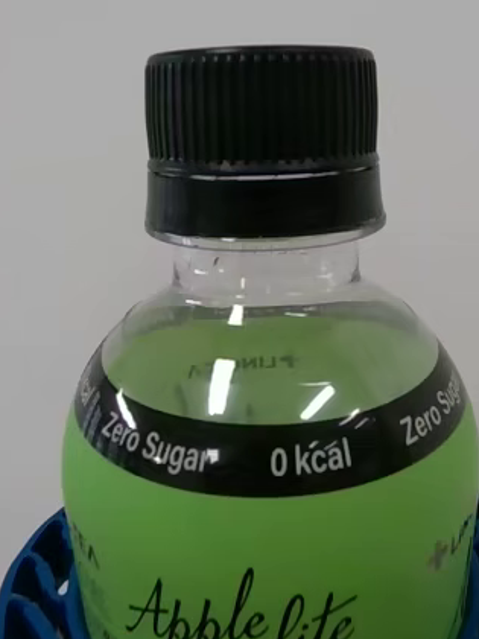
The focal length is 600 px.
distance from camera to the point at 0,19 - 354 millimetres
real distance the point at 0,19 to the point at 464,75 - 273 millimetres
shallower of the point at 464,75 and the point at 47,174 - the point at 464,75
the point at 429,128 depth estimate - 314 millimetres
